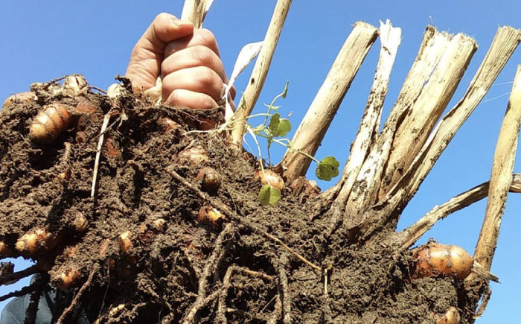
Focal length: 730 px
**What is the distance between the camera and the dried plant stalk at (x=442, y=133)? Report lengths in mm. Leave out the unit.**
588

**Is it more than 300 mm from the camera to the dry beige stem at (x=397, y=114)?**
yes

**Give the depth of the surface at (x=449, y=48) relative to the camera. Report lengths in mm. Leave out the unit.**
604

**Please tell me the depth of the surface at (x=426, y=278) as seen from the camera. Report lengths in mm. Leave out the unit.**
537

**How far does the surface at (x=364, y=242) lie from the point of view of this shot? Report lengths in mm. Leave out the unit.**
545

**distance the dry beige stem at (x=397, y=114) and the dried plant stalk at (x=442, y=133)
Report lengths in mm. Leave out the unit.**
39

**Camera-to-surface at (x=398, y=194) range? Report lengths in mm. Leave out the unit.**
570

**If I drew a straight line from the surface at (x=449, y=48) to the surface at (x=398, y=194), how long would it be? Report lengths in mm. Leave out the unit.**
132

